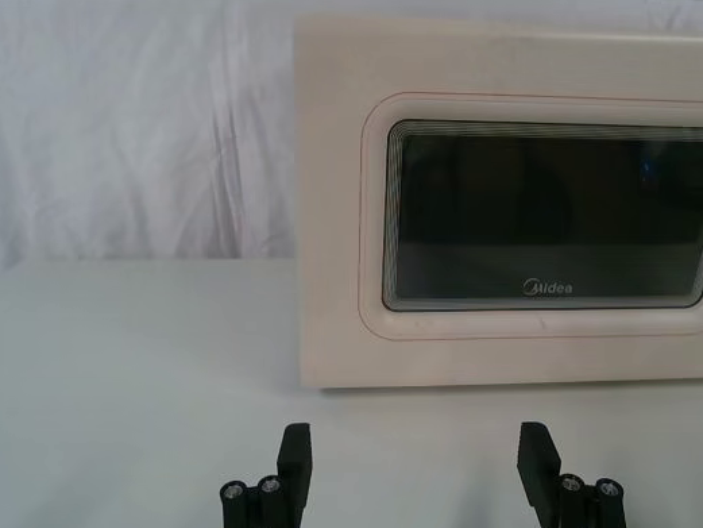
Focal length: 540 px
<question>Distance between the surface at <112, 182> and the surface at <647, 389> please
Reply in plain English.</question>
<answer>A string stretched from the surface at <112, 182> to the surface at <647, 389> would measure 23.7 inches.</answer>
<question>5.5 inches — is the door located at <563, 223> closer than that to the camera? True or false?</question>
<answer>False.</answer>
